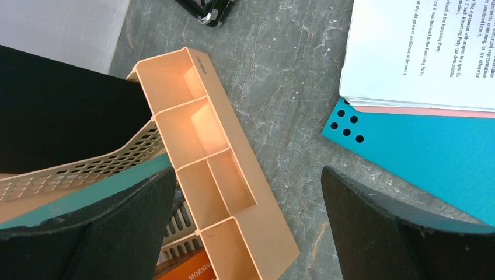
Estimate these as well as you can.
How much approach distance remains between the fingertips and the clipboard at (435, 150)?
approximately 56 mm
